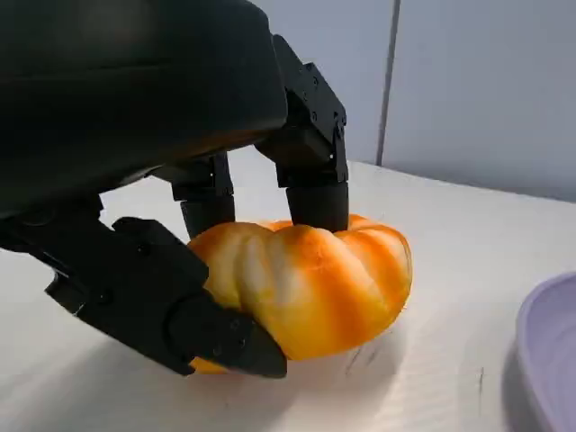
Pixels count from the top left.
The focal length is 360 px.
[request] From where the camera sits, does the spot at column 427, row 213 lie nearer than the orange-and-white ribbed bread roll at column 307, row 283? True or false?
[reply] False.
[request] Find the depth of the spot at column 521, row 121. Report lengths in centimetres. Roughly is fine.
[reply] 37 centimetres.
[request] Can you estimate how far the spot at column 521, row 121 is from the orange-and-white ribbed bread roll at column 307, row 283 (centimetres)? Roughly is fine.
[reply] 37 centimetres.
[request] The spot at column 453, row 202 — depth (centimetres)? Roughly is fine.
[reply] 36 centimetres.
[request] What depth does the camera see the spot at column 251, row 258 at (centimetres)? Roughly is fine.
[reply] 12 centimetres.
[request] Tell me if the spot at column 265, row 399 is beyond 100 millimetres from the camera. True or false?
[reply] True.
